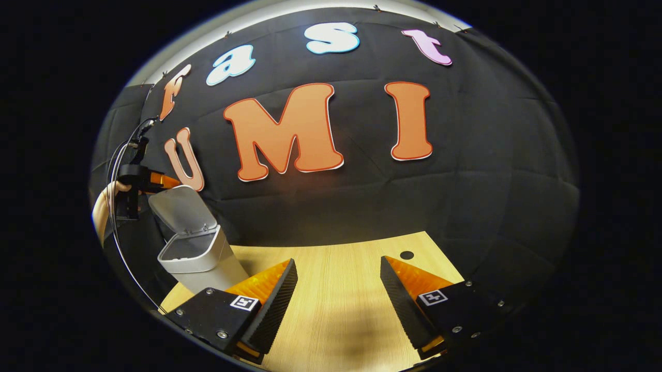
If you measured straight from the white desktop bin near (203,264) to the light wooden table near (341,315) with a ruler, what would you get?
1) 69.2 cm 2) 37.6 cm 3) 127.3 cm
2
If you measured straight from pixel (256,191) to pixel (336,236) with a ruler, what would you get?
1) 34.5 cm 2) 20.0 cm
1
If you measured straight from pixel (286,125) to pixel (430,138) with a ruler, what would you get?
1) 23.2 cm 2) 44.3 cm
2
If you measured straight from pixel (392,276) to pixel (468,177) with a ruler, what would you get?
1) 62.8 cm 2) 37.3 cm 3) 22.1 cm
1
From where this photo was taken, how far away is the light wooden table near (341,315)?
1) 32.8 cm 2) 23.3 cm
1
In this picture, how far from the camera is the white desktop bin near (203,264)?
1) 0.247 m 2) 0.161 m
1
